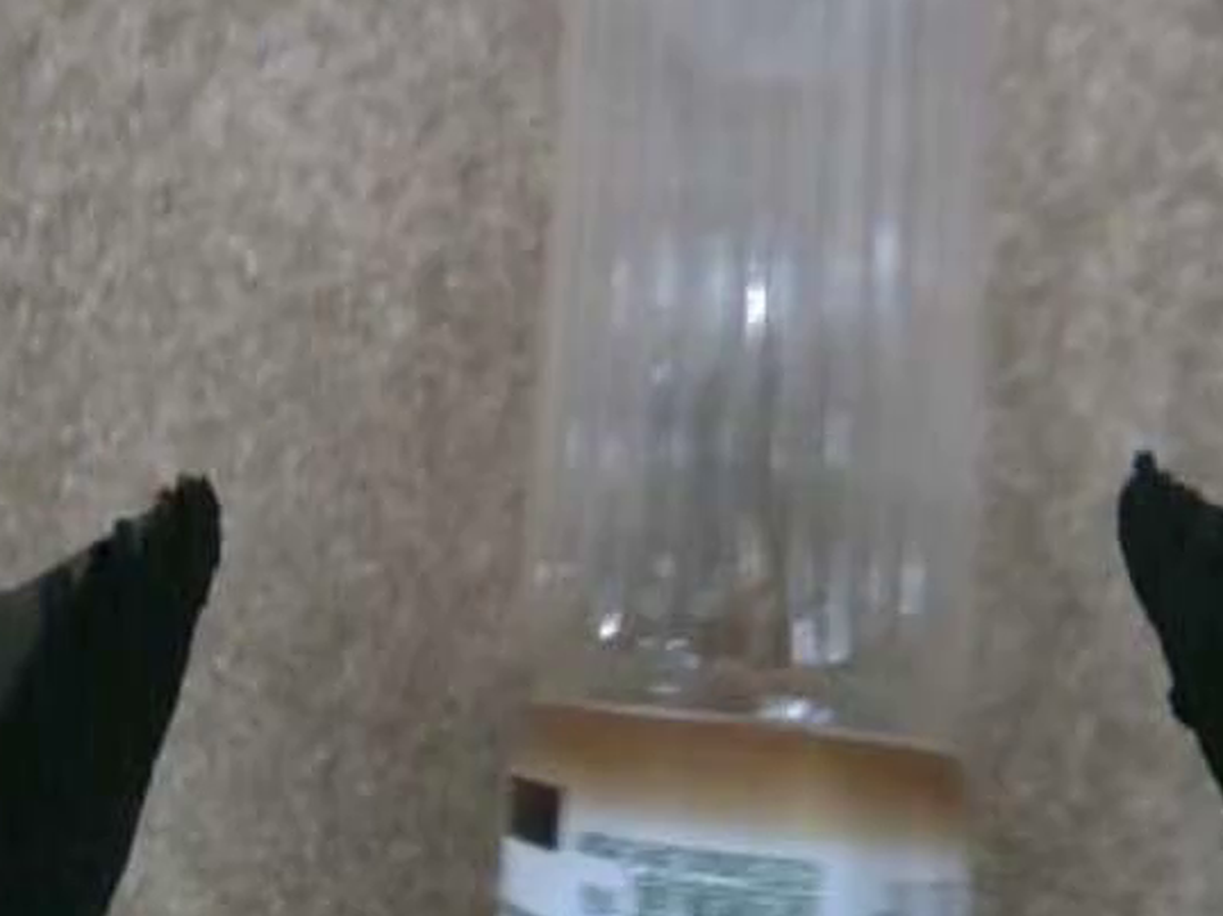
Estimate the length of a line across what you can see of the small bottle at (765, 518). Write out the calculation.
Real size ≈ 6.5 cm
Edges: (532, 513), (975, 524)
Size in pixels = √((975 − 532)² + (524 − 513)²) = 443 px
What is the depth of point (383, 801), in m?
0.166
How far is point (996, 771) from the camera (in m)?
0.155
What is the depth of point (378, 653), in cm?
16.9
